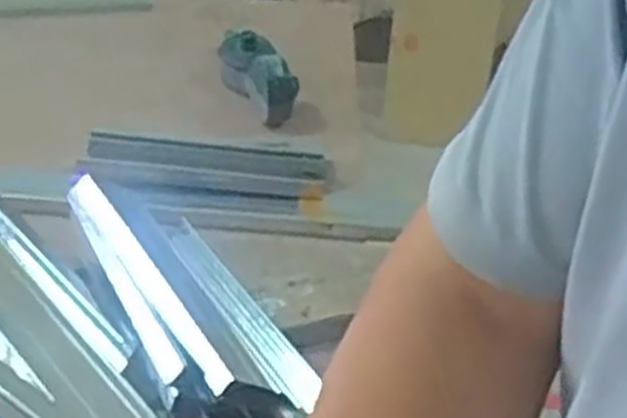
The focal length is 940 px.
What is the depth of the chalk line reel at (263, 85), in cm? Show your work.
Endpoints: (222, 38), (293, 109)
True span ≈ 11.6 cm
Apparent span = √((293 - 222)² + (109 - 38)²) = 100 px
Distance from the camera = focal length · true span / apparent span = 940 · 11.6 / 100 = 109.0 cm
